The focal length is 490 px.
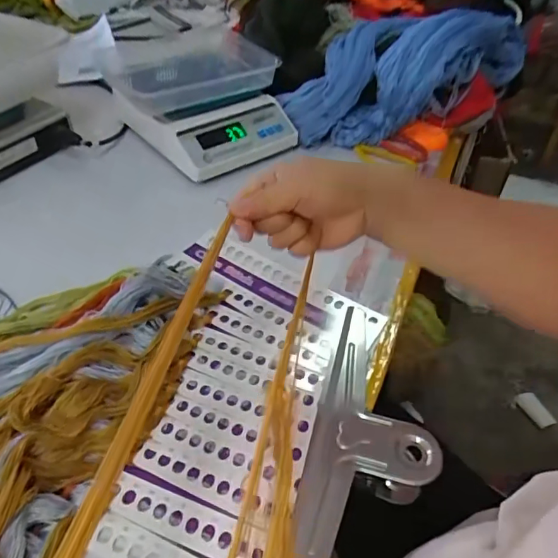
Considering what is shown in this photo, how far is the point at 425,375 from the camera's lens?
1137 millimetres

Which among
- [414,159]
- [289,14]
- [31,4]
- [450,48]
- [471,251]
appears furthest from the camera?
[31,4]

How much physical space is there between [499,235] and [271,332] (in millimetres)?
234

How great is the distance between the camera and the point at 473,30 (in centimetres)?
67.3

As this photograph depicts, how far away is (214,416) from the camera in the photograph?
0.431 metres

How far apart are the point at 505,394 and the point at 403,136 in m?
0.696

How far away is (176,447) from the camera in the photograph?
409 mm

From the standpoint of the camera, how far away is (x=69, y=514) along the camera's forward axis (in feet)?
1.151

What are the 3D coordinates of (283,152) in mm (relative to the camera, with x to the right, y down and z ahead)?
(6, -188, 722)

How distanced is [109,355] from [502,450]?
1018 millimetres

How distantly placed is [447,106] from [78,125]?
57.8 centimetres

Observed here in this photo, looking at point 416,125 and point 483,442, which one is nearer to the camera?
point 416,125

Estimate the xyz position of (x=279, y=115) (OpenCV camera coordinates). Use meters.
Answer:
(0.001, -0.249, 0.734)

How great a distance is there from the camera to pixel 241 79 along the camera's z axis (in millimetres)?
684

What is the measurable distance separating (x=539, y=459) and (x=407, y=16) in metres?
0.982

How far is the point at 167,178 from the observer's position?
2.360 feet

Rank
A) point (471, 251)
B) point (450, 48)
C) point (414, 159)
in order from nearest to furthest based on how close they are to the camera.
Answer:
point (471, 251) < point (450, 48) < point (414, 159)

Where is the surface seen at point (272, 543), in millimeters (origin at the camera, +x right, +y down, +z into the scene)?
(-5, 173, 324)

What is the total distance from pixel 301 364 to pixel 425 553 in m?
0.184

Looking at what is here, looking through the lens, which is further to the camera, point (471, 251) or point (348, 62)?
point (348, 62)

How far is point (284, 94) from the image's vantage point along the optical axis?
29.14 inches

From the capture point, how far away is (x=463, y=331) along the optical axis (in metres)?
1.103

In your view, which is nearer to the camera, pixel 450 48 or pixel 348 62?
pixel 450 48
